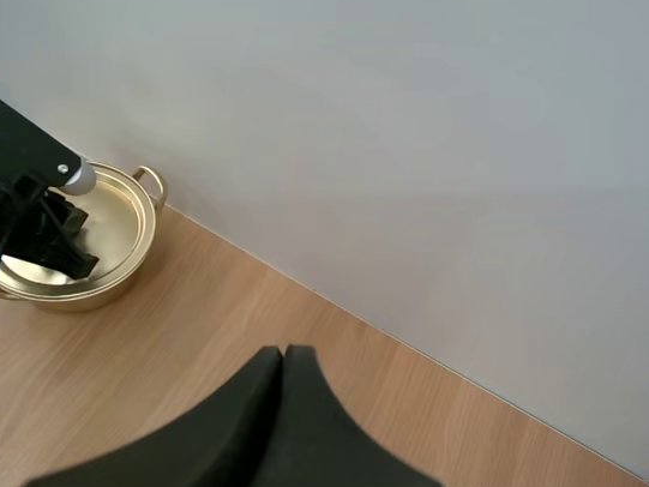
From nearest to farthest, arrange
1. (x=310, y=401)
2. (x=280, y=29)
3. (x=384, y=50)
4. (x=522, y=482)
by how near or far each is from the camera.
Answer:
(x=310, y=401) < (x=384, y=50) < (x=280, y=29) < (x=522, y=482)

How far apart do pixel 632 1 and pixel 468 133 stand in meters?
0.118

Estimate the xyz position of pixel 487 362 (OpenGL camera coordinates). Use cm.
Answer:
(17.7, -12.9, -49.8)

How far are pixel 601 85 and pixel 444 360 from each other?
0.368 metres

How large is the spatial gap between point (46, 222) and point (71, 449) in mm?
220

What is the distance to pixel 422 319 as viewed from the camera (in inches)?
19.85

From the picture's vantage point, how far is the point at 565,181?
0.301m

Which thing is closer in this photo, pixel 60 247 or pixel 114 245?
pixel 60 247

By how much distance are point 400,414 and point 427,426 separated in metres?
0.032

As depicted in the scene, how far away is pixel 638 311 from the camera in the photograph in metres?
0.343

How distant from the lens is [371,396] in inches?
20.25

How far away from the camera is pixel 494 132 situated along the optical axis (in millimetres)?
303

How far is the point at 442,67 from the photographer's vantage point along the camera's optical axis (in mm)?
290

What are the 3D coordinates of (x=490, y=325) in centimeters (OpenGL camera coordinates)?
(16.2, -8.0, -45.1)

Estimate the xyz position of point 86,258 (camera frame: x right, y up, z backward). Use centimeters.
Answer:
(-20.2, -1.3, -40.0)

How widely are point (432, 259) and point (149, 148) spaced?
350mm

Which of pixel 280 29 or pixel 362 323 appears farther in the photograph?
pixel 362 323

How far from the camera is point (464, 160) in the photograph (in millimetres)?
331

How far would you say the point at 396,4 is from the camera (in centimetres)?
27.6

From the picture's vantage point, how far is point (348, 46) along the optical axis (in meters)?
0.314

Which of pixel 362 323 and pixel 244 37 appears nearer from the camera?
pixel 244 37

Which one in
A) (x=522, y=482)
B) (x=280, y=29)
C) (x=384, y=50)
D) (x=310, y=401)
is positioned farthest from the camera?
(x=522, y=482)

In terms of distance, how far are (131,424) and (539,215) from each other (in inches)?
16.56
